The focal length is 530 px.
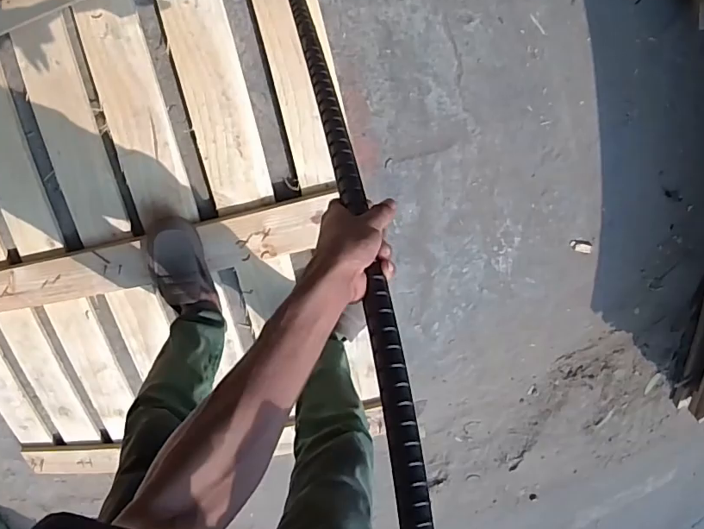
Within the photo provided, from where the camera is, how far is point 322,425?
79.1 cm

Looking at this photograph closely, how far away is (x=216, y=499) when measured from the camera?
37.1 centimetres

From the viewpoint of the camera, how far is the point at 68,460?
1.243 metres

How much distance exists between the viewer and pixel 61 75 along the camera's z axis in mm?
790

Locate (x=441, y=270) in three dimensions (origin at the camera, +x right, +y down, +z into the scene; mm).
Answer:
(192, 15, 1122)

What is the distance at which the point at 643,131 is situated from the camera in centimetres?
105.7

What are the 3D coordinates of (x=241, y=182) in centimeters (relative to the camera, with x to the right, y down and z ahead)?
(-20.1, -14.8, 94.1)

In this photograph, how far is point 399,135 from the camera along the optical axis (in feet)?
3.137

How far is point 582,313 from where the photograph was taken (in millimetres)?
1298

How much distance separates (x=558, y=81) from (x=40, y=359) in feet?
4.229

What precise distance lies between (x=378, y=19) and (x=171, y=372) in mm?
679

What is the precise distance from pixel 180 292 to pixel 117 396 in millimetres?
422

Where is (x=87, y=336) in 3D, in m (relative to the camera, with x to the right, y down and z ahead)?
(-0.570, 0.173, 1.057)

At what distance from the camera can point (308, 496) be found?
61.3 centimetres

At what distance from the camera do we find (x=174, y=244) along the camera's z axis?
886 mm
